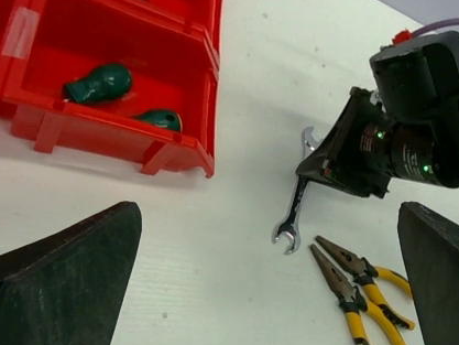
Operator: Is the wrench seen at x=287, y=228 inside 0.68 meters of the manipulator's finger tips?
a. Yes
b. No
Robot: a
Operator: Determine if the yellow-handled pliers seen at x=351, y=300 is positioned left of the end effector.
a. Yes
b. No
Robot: b
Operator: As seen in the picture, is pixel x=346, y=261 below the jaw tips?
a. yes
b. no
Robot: a
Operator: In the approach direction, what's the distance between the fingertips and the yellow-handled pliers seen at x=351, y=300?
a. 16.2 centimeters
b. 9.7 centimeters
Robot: b
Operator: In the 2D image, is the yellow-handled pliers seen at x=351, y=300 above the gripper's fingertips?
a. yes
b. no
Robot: b
